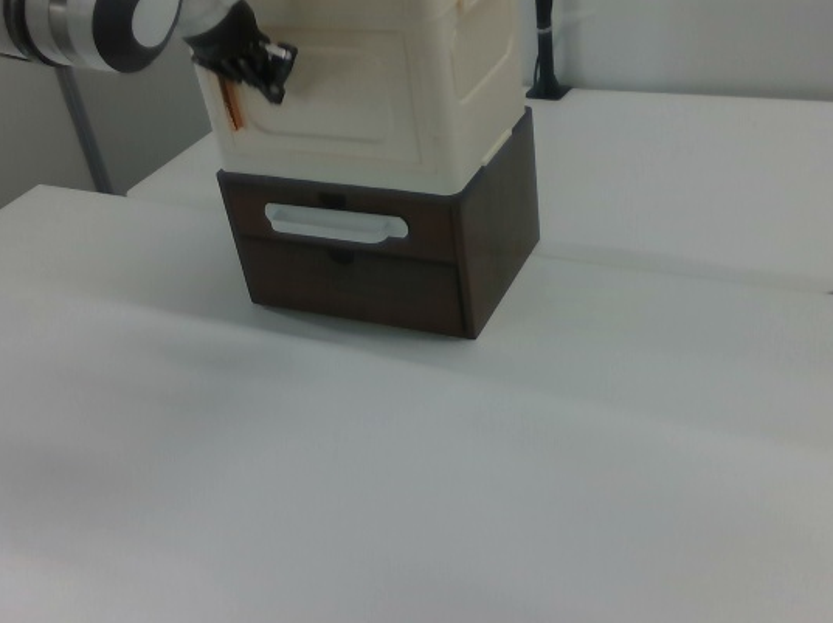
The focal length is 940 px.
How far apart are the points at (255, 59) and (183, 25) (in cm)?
11.1
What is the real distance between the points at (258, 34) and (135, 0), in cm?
20.7
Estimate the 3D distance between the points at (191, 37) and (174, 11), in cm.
11.5
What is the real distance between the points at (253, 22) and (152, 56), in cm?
17.1
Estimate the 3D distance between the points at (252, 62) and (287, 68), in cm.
4.1
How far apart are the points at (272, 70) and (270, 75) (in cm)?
0.6
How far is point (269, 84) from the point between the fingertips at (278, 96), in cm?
4.9
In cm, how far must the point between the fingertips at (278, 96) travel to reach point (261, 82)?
5.2
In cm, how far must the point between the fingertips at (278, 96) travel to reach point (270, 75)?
5.5
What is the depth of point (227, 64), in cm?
101.9
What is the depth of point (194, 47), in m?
0.965
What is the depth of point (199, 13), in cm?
90.2
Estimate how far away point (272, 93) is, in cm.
108.1
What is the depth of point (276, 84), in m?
1.048
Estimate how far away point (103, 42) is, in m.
0.794
